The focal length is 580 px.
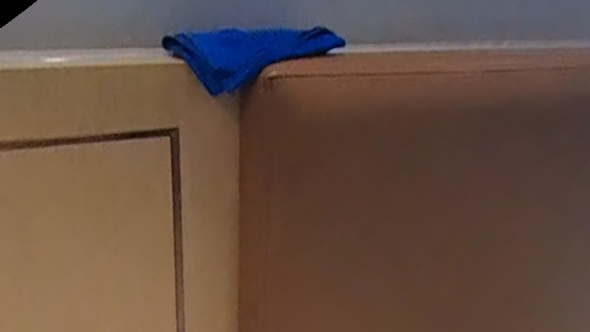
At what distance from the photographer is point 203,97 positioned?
506 millimetres

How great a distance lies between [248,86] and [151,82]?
0.280 feet

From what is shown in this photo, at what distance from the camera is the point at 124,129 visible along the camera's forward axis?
1.636 feet

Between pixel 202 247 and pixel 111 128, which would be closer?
pixel 111 128

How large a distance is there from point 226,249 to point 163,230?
6.9 centimetres

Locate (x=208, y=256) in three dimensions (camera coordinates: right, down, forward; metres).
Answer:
(-0.086, 0.090, 0.572)

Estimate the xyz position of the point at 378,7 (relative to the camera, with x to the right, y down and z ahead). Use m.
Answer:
(0.119, -0.225, 0.819)

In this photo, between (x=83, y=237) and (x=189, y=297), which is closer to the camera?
(x=83, y=237)

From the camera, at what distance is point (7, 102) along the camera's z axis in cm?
45.1

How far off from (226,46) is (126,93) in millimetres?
106

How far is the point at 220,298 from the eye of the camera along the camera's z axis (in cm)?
60.0

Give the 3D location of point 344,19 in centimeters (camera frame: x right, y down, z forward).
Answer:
(7.9, -23.7, 92.9)

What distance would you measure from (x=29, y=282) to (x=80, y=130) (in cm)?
14.7

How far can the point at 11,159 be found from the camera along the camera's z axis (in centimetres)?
46.8

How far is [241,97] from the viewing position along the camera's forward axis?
0.520 m

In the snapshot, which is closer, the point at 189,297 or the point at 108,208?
the point at 108,208

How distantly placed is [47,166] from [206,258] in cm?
17.4

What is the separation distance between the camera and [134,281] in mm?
553

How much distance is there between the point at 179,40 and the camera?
514 mm

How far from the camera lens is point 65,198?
0.500 meters

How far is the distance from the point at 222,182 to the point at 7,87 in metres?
0.202
